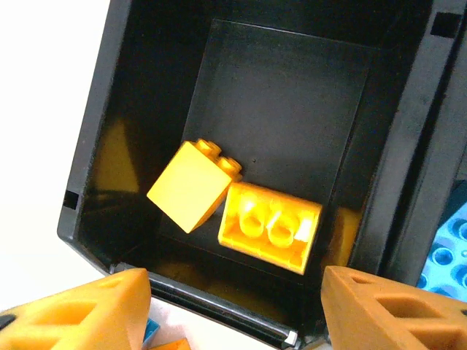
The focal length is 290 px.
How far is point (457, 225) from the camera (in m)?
0.136
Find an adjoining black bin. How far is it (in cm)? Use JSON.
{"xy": [318, 92], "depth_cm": 16.4}
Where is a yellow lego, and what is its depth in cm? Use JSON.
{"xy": [270, 225], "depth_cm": 13.5}
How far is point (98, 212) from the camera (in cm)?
13.2
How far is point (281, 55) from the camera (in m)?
0.168
